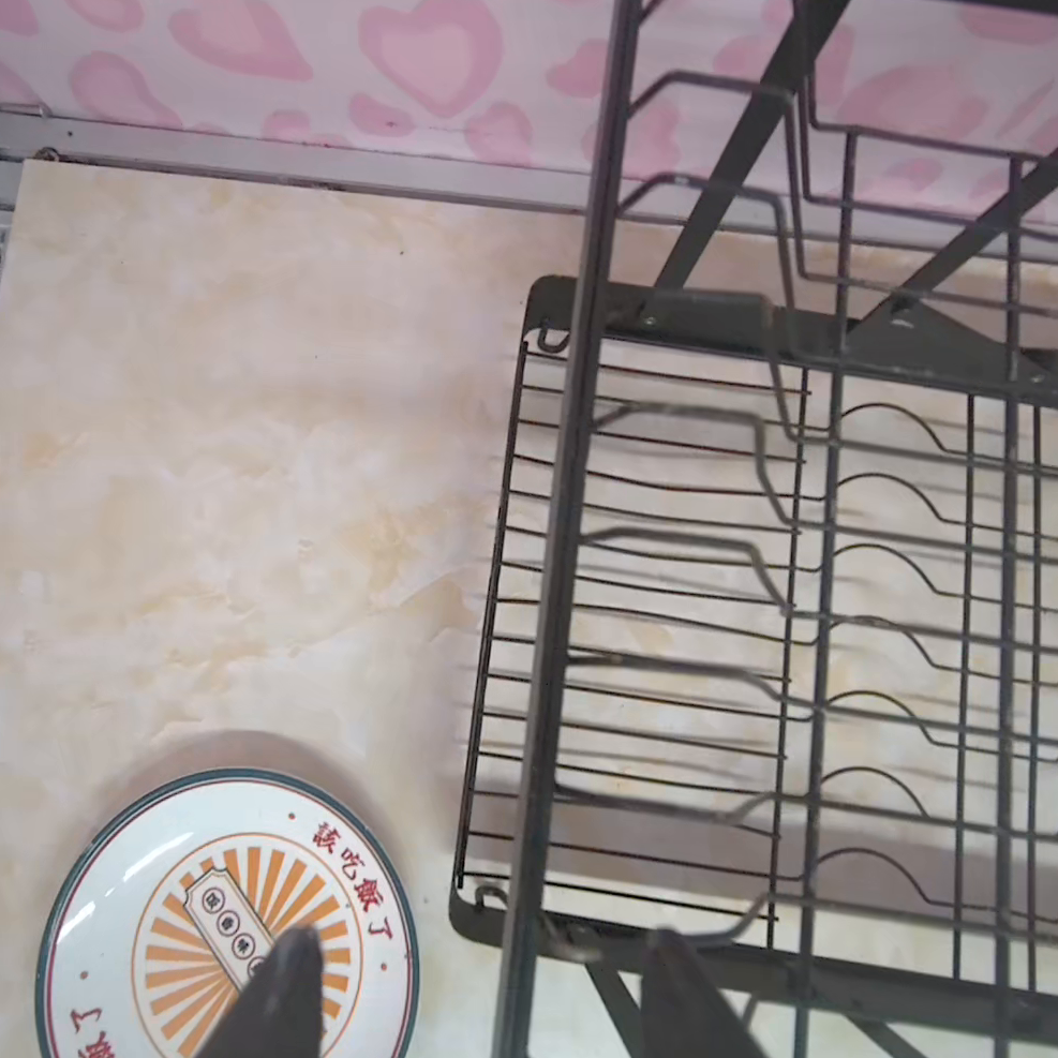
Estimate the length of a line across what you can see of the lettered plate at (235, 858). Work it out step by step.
Actual size ≈ 17.8 cm
Edge pixels: (40, 956), (416, 977)
Size in pixels = sqrt((416 - 40)^2 + (977 - 956)^2) = 377 px
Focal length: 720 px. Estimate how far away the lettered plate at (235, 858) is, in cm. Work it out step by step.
Depth = focal length * actual size / size in pixels = 720 * 17.8 / 377 = 34.0 cm
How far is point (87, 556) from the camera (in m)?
0.382
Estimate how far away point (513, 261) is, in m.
0.412
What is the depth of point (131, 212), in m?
0.409
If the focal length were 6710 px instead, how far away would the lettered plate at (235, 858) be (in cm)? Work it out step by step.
Depth = focal length * actual size / size in pixels = 6710 * 17.8 / 377 = 316.8 cm
